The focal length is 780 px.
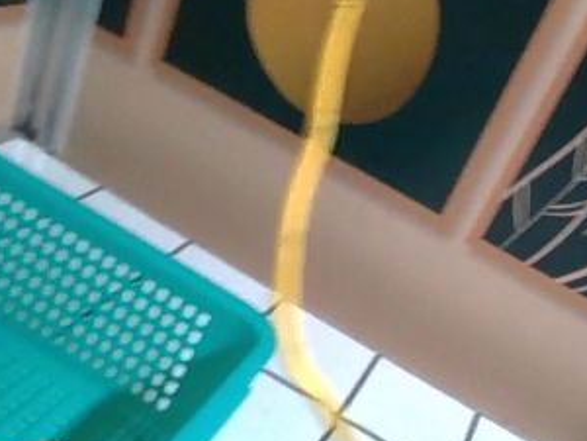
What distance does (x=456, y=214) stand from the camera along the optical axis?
0.689 m

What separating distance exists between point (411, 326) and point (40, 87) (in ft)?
1.434

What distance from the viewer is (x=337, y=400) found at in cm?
61.9

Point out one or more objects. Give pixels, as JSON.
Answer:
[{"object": "yellow cable", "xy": [314, 181]}]

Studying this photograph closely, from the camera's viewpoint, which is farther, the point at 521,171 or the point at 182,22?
the point at 182,22

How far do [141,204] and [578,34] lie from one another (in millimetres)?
469

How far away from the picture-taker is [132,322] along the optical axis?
533 millimetres

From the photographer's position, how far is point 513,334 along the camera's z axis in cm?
70.2

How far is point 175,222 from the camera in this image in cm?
81.9

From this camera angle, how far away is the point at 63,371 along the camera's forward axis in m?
0.549

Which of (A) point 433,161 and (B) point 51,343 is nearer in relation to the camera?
(B) point 51,343

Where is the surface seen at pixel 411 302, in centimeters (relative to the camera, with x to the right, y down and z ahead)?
(11.4, 7.9, 73.7)

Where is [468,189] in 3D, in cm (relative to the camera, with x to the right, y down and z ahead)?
(15.6, -2.8, 67.6)

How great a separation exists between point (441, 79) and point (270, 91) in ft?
0.539

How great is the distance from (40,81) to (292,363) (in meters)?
0.392

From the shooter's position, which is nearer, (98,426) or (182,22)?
(98,426)

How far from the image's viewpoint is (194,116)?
2.533 ft

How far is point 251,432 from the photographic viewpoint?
1.854ft
